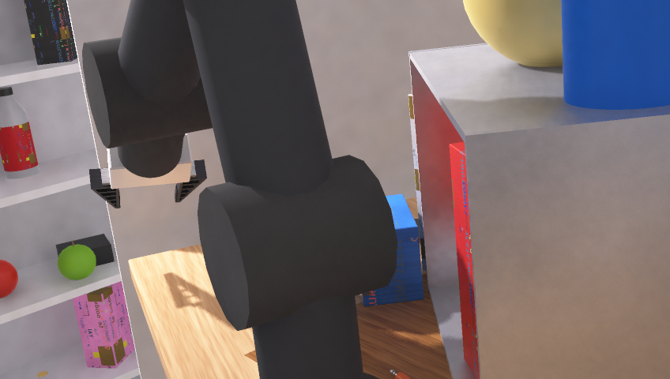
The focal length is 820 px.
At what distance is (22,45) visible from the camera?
1.662 meters

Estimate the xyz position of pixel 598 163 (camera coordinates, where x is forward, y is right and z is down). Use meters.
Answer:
(0.471, 0.151, -0.015)

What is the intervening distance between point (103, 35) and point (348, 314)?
2.222ft

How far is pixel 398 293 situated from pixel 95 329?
39.40 inches

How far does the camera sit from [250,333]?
2.804 ft

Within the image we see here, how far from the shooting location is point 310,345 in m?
0.575

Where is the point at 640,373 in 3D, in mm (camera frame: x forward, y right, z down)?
(510, 190, 114)

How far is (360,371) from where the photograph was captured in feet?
2.005

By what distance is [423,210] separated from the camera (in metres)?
0.876

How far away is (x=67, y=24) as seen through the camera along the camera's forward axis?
156.8 centimetres

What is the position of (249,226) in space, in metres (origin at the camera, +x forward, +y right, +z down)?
(0.533, -0.056, 0.024)

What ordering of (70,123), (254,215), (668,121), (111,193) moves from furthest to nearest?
(70,123)
(111,193)
(254,215)
(668,121)

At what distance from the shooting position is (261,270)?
0.531 metres

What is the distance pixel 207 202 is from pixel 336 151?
0.698m

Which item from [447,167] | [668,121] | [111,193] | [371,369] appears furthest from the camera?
[111,193]

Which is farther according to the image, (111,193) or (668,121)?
(111,193)

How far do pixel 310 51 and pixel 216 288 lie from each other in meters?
0.666

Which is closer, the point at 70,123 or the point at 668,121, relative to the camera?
the point at 668,121

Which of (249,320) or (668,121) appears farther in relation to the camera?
(249,320)

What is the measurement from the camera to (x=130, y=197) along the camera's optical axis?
1.169 meters

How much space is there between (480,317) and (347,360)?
0.430 feet

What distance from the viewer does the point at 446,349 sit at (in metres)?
0.764

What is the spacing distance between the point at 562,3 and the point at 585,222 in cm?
13.8
